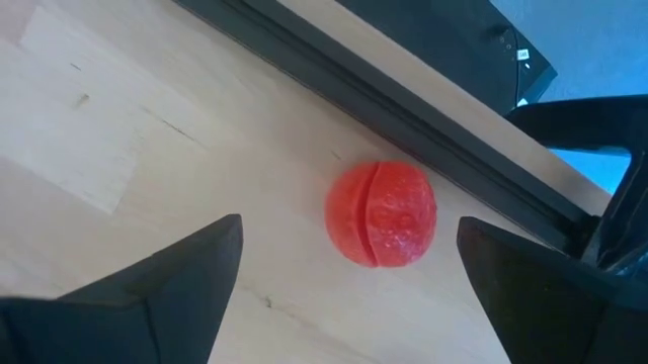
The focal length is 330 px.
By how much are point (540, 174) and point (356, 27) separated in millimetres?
101

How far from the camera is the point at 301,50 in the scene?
0.122 m

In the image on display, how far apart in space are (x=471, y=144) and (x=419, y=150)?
0.020 m

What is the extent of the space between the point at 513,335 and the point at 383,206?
0.054 m

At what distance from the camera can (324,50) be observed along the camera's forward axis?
123 millimetres

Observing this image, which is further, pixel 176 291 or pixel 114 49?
pixel 114 49

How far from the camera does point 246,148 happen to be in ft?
0.453

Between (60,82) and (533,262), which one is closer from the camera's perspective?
(533,262)

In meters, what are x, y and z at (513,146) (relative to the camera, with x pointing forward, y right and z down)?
(0.141, 0.082, -0.016)

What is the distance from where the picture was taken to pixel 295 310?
0.154m

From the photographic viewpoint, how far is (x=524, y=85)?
0.485 m

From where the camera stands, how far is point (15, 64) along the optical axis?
0.430ft

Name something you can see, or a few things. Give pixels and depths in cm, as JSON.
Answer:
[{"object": "black frame rail", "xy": [405, 111], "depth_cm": 12.9}]

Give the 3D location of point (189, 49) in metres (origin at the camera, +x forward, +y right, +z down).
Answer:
(0.129, -0.053, -0.053)

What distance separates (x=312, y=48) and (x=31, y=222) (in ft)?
0.468

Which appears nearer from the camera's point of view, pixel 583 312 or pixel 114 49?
pixel 583 312

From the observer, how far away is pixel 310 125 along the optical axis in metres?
0.138

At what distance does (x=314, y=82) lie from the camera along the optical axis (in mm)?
127
